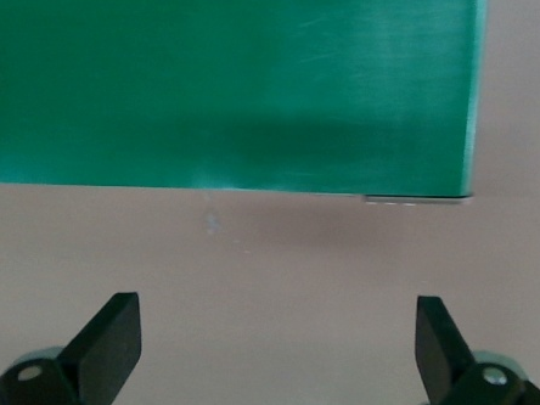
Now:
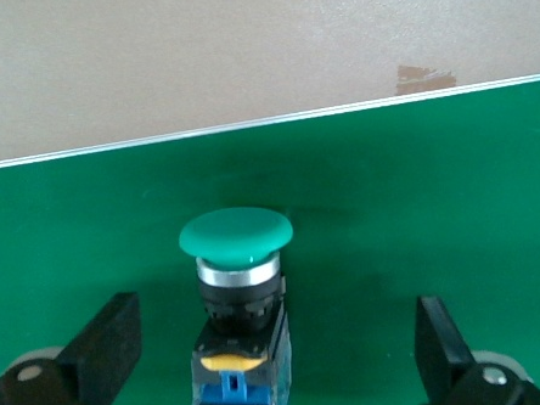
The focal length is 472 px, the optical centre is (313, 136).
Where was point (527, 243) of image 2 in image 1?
[79, 69]
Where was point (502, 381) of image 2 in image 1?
on the gripper
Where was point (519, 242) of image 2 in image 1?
[75, 68]
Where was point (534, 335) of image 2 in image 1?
[82, 119]
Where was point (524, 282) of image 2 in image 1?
[78, 90]
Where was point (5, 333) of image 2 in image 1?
out of view
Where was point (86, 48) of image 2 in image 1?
out of view
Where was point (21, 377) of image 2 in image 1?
on the gripper
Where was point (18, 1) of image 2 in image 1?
out of view
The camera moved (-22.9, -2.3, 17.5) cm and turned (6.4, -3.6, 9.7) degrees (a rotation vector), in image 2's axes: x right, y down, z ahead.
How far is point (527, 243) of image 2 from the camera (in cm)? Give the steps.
In image 1: (79, 69)
Lens distortion: small
Corrected for the turn = (79, 69) rotated by (-6.4, 3.6, -9.7) degrees = (113, 160)
Shift in x = 113 - 527 = -414 px
Pixels from centre = 113 - 313 = -200 px
Depth = (focal length * move right - pixels from centre * move ahead) / shift = (472 * (-22.9) - (-200) * 17.5) / (-414) = (-10808.8 - (-3500)) / (-414) = -7308.8 / (-414) = 17.7 cm
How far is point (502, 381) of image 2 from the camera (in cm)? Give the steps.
In image 1: it moves with the camera, so can't triangulate
Depth ~ 10.1 cm
